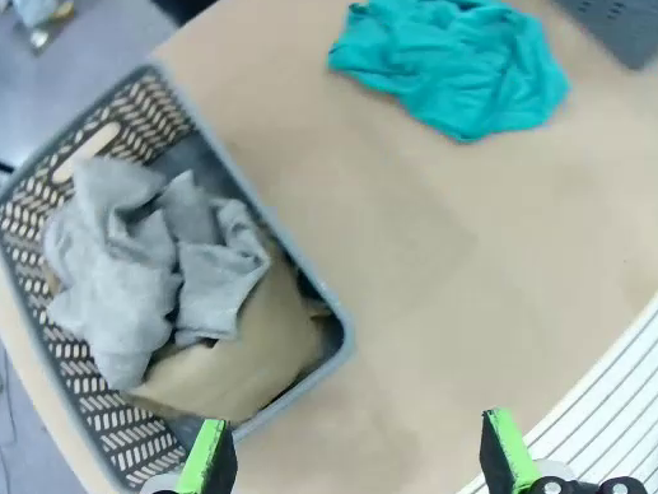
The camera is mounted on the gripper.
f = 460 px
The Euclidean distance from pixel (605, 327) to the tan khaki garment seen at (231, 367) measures 34 cm.
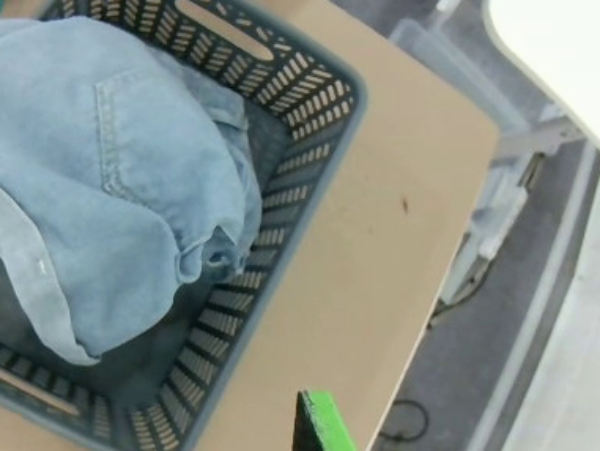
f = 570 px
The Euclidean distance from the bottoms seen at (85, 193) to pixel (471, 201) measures 40 cm.
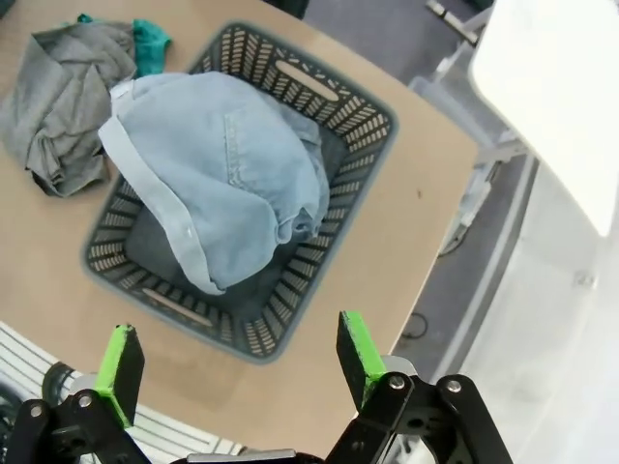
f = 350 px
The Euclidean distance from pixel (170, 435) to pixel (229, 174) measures 47 cm.
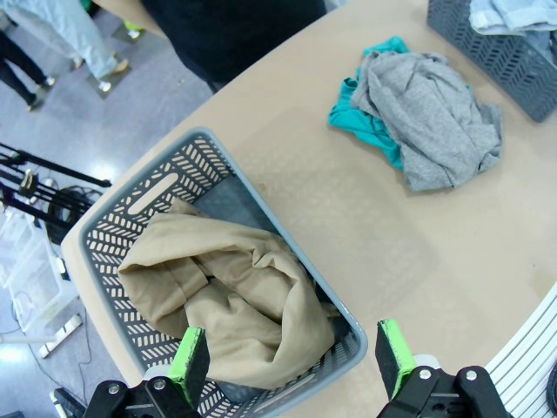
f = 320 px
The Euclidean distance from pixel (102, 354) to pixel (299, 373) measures 150 cm.
